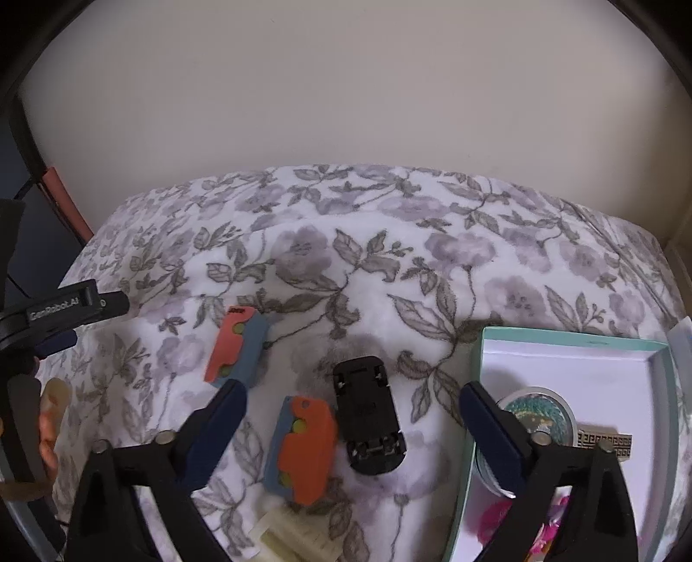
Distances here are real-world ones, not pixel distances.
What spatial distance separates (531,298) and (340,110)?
33.8 centimetres

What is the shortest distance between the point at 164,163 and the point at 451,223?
627 millimetres

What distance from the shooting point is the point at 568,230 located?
236 millimetres

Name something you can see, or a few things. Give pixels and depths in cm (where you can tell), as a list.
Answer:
- patterned card (622, 440)
- floral bedspread (389, 259): 23.9 cm
- round disc (540, 410): 12.1 cm
- black toy car (370, 417): 14.7 cm
- beige wall (346, 108): 30.0 cm
- teal-rimmed white box (571, 346): 15.3 cm

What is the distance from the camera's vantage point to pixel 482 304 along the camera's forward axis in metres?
0.20

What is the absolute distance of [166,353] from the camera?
21.8cm

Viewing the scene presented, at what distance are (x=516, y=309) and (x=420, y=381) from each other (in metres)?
0.10

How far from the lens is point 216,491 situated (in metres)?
0.14

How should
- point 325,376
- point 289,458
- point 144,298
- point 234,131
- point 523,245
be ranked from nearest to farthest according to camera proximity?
1. point 289,458
2. point 325,376
3. point 523,245
4. point 144,298
5. point 234,131

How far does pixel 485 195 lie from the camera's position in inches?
11.05

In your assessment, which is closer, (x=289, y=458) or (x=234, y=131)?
(x=289, y=458)

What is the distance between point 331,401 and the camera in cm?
17.8

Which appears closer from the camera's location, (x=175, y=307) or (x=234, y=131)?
(x=175, y=307)

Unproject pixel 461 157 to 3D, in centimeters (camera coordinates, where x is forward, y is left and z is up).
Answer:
(30.6, -15.4, 20.5)

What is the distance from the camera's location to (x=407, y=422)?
0.16 metres

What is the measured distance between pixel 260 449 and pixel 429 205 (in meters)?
0.29

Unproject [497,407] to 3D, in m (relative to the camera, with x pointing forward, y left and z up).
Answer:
(0.081, -0.053, -0.037)

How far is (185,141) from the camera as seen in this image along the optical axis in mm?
396
